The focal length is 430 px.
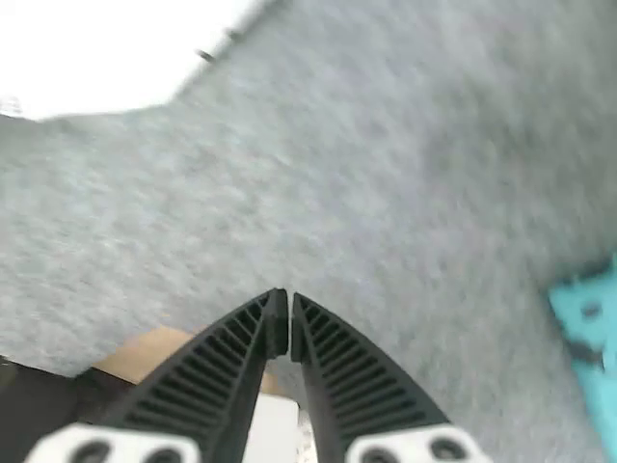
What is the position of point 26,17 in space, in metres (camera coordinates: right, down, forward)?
(-0.124, -0.091, 0.183)

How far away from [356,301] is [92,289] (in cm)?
14.2

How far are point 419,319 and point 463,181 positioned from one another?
80 mm

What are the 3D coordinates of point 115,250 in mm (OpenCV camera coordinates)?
(-105, 9, 226)

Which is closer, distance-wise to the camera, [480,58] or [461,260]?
[480,58]

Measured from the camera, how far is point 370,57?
0.188m

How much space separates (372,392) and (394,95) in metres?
0.141

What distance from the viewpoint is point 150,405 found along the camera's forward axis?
8.4cm

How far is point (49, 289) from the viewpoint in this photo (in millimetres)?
235

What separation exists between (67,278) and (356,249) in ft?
0.504

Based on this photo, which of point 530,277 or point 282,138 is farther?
point 530,277

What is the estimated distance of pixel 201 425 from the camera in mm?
82

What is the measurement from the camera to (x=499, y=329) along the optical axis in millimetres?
246

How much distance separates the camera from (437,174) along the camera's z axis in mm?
209

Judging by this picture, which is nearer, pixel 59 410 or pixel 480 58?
pixel 480 58

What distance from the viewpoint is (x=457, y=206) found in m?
0.216

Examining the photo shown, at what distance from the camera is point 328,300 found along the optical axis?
236mm

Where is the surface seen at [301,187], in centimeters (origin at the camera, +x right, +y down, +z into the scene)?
(-0.8, -2.2, 21.2)

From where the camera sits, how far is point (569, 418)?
0.273 meters

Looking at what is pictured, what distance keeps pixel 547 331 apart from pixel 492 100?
0.136 m

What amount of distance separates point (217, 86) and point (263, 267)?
0.093 m
